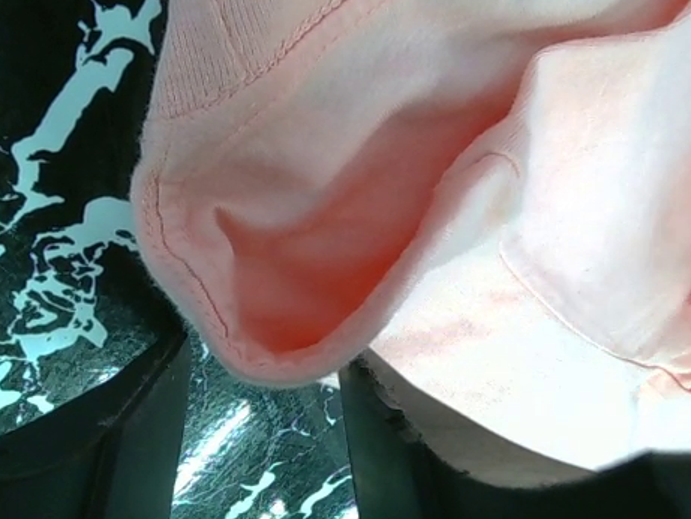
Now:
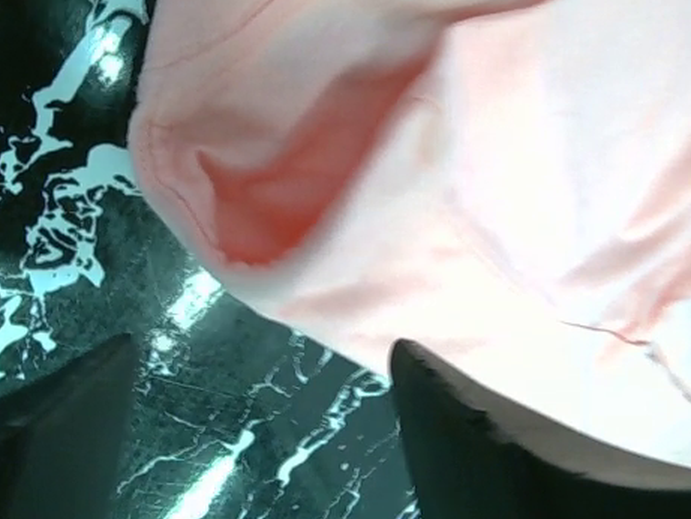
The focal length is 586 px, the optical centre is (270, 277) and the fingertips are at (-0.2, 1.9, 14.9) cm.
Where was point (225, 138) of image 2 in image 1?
[250, 191]
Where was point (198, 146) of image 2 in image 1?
[216, 202]
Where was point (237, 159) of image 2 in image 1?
[264, 214]
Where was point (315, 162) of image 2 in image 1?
[361, 210]
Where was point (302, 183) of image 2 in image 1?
[341, 239]
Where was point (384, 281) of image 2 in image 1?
[428, 330]
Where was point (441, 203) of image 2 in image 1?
[503, 247]
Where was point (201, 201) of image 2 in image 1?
[218, 274]
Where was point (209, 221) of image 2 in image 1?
[226, 299]
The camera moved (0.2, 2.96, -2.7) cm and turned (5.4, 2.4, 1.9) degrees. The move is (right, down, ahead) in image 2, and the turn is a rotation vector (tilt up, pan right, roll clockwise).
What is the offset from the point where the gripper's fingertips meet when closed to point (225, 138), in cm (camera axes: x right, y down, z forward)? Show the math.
Match in image 1: (250, 191)
Lens distortion: small
With the camera's turn undone = (250, 191) rotated by (-5.4, -2.4, -1.9) degrees = (224, 248)
Disparity in y = 248 - 138 = 110 px
Pixels from centre = 248 - 277 = -29 px
Depth = (focal length * move down - pixels from centre * move ahead) / disparity = (586 * 2.96 - (-29) * (-2.7)) / 110 = (1734.56 - 78.3) / 110 = 1656.26 / 110 = 15.1 cm
Right of the camera = (x - centre x) * depth / focal length = (225 - 270) * 15.1 / 586 = -1.2 cm
Down from the camera = (y - centre y) * depth / focal length = (138 - 277) * 15.1 / 586 = -3.6 cm
From the fingertips = (right, down, depth) - fingertips = (-1.2, -3.6, 15.1) - (-0.2, 1.9, 14.9) = (-1.0, -5.5, 0.2) cm
Between the fingers? no
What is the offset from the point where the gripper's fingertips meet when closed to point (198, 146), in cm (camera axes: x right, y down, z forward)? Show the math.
Match in image 1: (216, 202)
Lens distortion: small
With the camera's turn undone = (216, 202) rotated by (-5.4, -2.4, -1.9) degrees = (190, 260)
Disparity in y = 260 - 146 = 114 px
Pixels from centre = 260 - 277 = -17 px
Depth = (focal length * move down - pixels from centre * move ahead) / disparity = (586 * 2.96 - (-17) * (-2.7)) / 114 = (1734.56 - 45.9) / 114 = 1688.66 / 114 = 14.8 cm
Right of the camera = (x - centre x) * depth / focal length = (198 - 270) * 14.8 / 586 = -1.8 cm
Down from the camera = (y - centre y) * depth / focal length = (146 - 277) * 14.8 / 586 = -3.3 cm
From the fingertips = (right, down, depth) - fingertips = (-1.8, -3.3, 14.8) - (-0.2, 1.9, 14.9) = (-1.6, -5.2, -0.1) cm
Between the fingers? no
